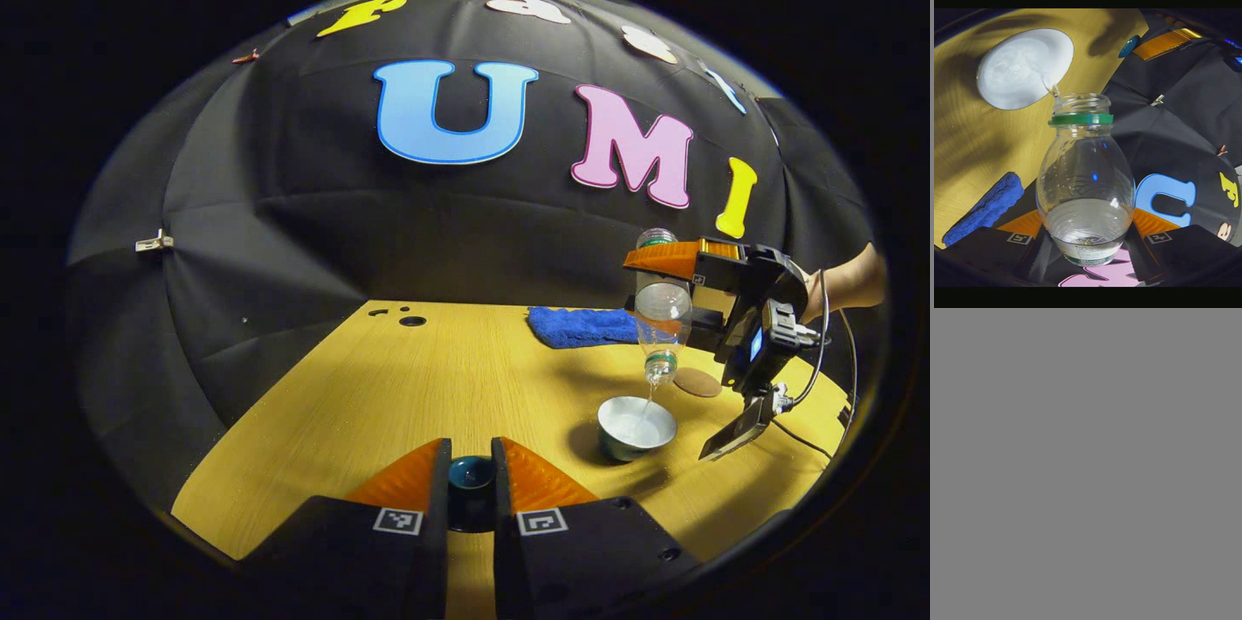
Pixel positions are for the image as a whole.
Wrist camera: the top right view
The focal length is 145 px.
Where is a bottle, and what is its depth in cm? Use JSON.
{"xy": [1084, 184], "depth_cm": 7.6}
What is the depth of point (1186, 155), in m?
0.523
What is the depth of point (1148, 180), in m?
0.507
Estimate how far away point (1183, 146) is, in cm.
54.1
